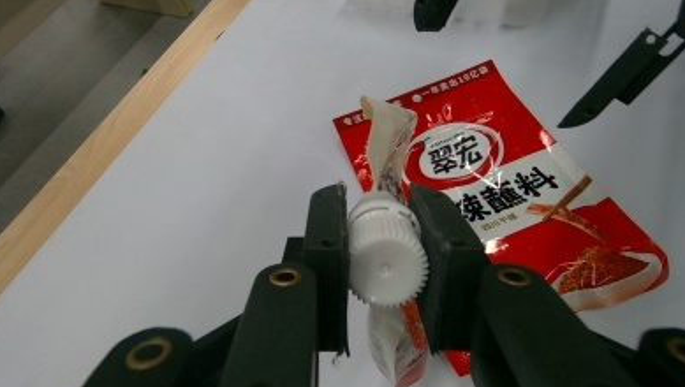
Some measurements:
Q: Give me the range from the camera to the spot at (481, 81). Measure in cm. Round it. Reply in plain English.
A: Measured from the camera, the spot at (481, 81) is 35 cm away.
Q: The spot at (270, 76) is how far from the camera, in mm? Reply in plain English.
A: The distance from the camera to the spot at (270, 76) is 412 mm.
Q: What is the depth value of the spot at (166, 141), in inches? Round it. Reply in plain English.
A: The camera sees the spot at (166, 141) at a depth of 15 in.
